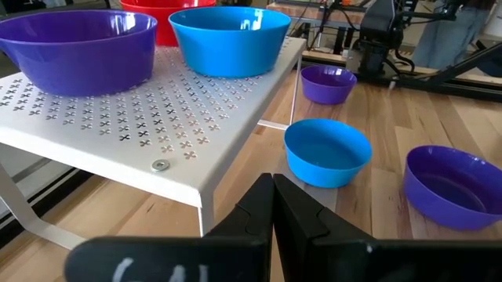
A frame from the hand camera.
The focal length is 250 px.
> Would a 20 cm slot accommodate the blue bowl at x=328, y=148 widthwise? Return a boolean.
true
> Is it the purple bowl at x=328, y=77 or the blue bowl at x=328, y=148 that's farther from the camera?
the purple bowl
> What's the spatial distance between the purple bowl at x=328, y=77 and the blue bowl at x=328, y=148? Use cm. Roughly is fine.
about 25 cm
